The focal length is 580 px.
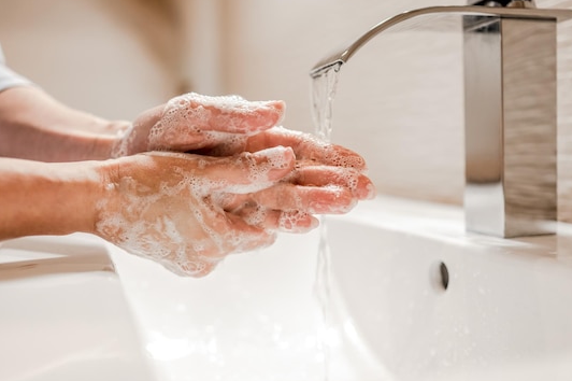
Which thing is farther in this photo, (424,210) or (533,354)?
(424,210)

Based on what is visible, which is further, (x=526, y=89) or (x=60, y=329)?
(x=526, y=89)

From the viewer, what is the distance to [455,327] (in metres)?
0.55

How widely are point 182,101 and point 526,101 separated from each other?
13.3 inches

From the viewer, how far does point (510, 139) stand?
1.91ft

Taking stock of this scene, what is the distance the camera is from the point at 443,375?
54 cm

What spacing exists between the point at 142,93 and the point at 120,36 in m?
0.21

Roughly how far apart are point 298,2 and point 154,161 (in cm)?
105

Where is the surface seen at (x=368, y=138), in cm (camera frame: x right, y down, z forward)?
(16, -10, 110)

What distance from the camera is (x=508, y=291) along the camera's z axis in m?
0.49

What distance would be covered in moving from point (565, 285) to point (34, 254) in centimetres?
45

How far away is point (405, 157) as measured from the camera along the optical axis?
984 millimetres

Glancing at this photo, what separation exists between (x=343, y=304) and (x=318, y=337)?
0.06 m

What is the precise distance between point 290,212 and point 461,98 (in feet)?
1.39

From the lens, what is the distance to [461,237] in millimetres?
607

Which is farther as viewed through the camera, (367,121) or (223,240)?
(367,121)

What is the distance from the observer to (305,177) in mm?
523

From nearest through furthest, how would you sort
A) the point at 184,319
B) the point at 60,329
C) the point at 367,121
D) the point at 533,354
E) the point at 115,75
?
1. the point at 60,329
2. the point at 533,354
3. the point at 184,319
4. the point at 367,121
5. the point at 115,75

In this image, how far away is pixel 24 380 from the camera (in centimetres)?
30

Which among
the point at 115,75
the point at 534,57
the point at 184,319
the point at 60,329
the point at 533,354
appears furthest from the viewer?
the point at 115,75

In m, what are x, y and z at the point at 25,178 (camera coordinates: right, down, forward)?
(-0.18, -0.01, 0.39)

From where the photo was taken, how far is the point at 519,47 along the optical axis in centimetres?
57

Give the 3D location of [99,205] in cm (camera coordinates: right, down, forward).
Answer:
(-14, 1, 44)
